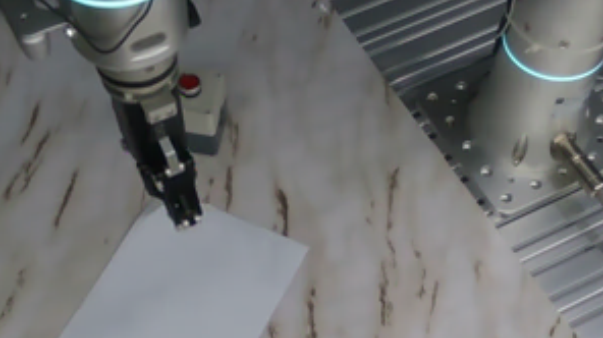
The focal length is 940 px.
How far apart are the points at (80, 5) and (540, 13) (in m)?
0.534
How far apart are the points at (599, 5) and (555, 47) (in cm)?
7.3
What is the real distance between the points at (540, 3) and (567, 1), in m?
0.033
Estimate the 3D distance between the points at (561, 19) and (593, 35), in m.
0.048
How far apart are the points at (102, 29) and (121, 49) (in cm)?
2.4
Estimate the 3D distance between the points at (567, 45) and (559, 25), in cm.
3.1
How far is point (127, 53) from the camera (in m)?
0.733
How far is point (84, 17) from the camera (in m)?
0.707
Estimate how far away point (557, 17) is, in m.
1.009
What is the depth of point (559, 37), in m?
1.031
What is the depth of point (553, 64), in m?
1.066
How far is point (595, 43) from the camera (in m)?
1.045
